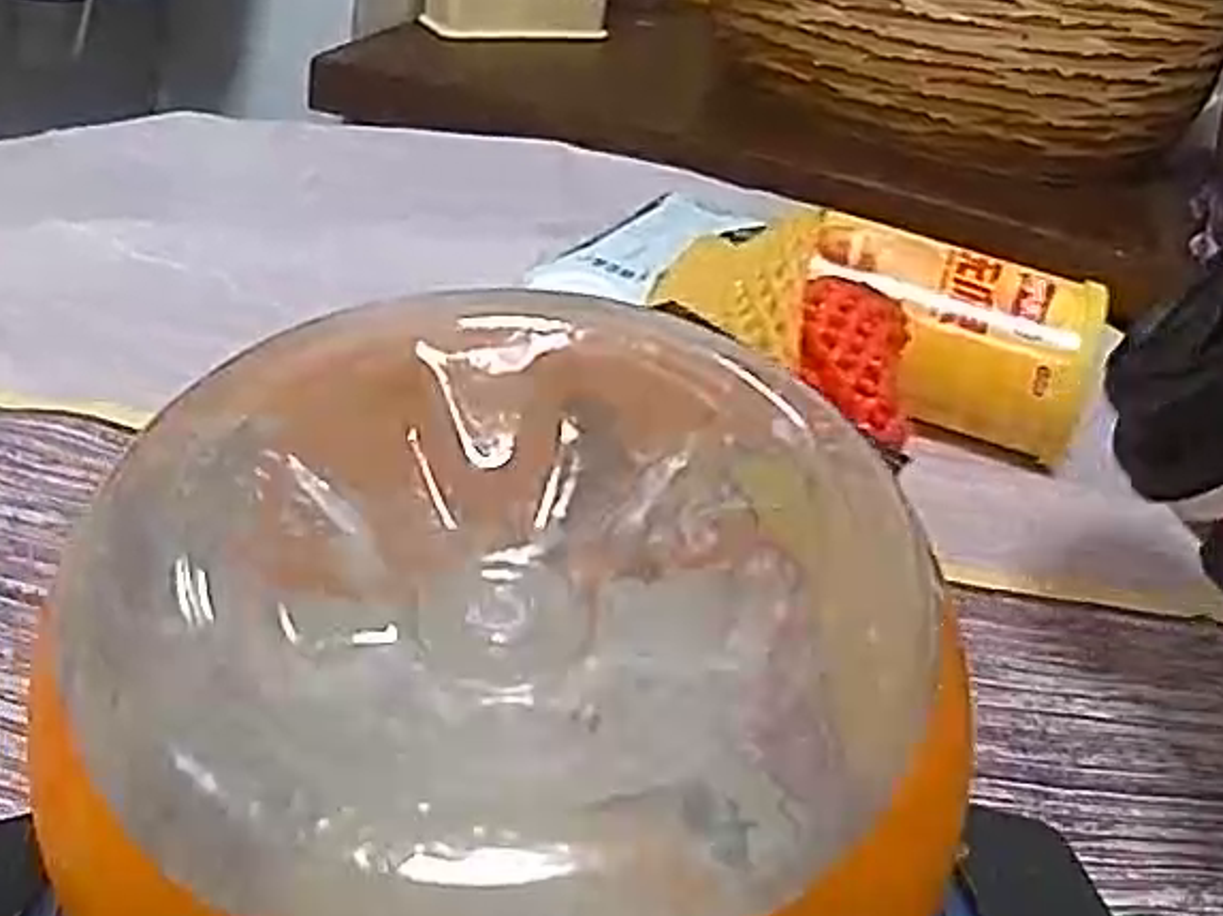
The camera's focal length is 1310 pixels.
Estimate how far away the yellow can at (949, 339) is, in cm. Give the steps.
True size ≈ 6.6 cm
Edge pixels: (925, 428), (975, 251)
Size in pixels = √((975 − 925)² + (428 − 251)²) = 184 px
Depth = focal length × true size / size in pixels = 1310 × 6.6 / 184 = 47.0 cm
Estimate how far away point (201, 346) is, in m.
0.455
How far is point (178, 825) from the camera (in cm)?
6.3
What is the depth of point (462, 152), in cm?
66.5
